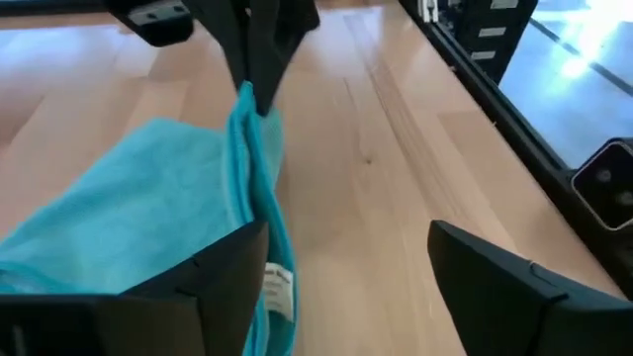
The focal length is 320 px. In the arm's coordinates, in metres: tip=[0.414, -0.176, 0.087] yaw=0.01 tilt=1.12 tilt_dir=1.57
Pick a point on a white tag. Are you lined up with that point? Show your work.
White tag: at (280, 290)
Where the gripper would land if it went straight down: (336, 333)
Error right in the picture ≈ -0.028 m
Error up in the picture ≈ 0.005 m
Picture right, in the arm's axes = (cos(yaw), sin(yaw)) = (cos(0.01), sin(0.01)) = (1.000, 0.010)
Picture up, in the arm's axes = (-sin(yaw), cos(yaw)) = (-0.010, 1.000)
Move = error right · picture right + error up · picture up = -0.028 · (1.000, 0.010) + 0.005 · (-0.010, 1.000) = (-0.028, 0.005) m
Goal = tip + move = (0.414, -0.176) + (-0.028, 0.005) = (0.386, -0.171) m
Length of the move = √((-0.028)² + 0.005²) = 0.028 m
Lined up (within 0.02 m)? 0.028 ≥ 0.02, so no
